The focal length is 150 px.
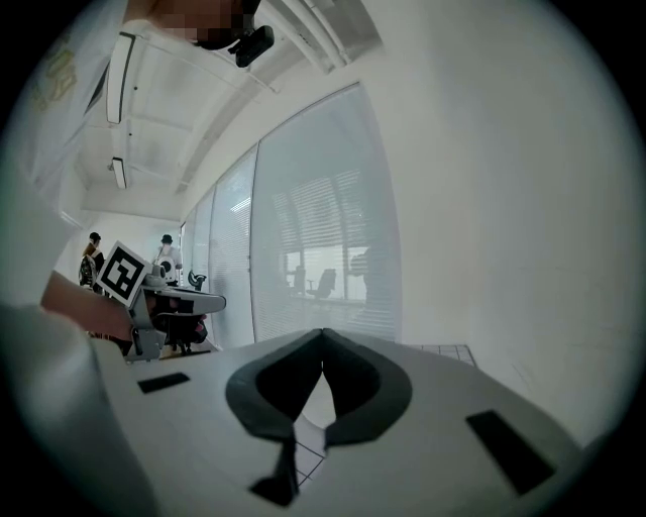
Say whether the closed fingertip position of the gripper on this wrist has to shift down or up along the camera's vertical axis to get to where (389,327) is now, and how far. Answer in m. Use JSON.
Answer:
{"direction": "down", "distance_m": 0.266}

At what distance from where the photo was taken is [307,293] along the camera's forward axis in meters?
0.851

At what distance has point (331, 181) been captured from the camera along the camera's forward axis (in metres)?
0.787

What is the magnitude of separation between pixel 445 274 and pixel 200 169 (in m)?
4.223

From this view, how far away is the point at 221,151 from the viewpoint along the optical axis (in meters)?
1.841

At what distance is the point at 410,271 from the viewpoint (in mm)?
564

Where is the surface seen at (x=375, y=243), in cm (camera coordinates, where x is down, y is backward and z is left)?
(-5.4, -65.8, -24.0)

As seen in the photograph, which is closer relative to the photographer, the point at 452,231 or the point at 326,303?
the point at 452,231

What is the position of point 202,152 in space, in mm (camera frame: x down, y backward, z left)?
(-2123, -2290, 2472)

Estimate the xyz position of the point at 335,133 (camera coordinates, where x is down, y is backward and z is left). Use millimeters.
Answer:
(-746, -783, -81)

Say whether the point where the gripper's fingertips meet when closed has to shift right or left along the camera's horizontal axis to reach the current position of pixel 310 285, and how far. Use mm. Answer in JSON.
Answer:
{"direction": "left", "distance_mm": 60}

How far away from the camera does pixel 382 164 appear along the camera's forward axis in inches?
25.23

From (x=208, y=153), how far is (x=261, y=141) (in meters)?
2.280

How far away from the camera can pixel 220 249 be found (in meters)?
1.510

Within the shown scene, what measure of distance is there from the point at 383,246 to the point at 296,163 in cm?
80.0

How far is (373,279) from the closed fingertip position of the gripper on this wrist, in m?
0.603

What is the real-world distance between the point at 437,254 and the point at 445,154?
44.4cm

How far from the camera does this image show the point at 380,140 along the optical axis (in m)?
0.643

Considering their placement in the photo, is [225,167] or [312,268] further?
[225,167]

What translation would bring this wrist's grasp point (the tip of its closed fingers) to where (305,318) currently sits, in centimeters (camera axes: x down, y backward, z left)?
(31.6, -74.7, 9.3)

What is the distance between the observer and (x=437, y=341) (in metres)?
0.476

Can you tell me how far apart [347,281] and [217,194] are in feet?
6.633

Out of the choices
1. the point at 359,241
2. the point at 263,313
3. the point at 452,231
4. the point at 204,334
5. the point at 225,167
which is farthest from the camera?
the point at 225,167

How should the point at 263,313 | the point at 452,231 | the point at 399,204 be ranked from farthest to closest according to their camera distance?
the point at 263,313
the point at 399,204
the point at 452,231

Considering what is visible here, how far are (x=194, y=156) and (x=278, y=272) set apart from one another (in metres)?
3.455

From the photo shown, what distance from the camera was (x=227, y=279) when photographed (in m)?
1.395

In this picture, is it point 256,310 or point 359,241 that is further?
point 256,310
